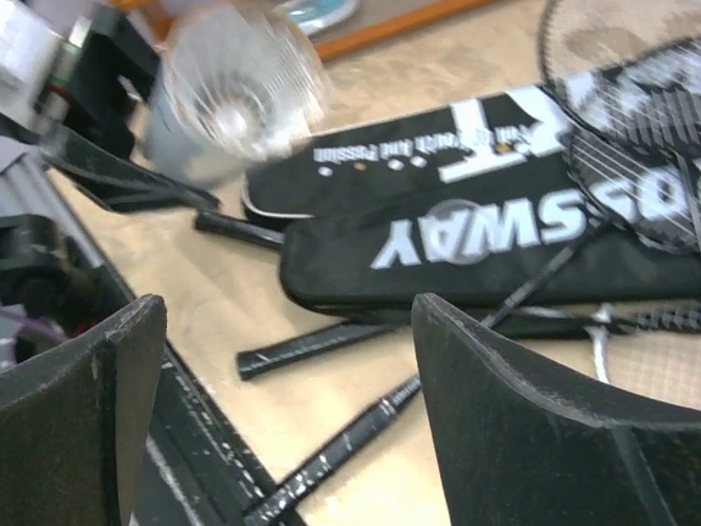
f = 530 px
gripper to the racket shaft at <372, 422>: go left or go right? Right.
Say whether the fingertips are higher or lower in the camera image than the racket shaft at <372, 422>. Higher.
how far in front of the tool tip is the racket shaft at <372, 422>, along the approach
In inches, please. ~3.3 in.
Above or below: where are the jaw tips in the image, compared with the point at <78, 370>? Above.
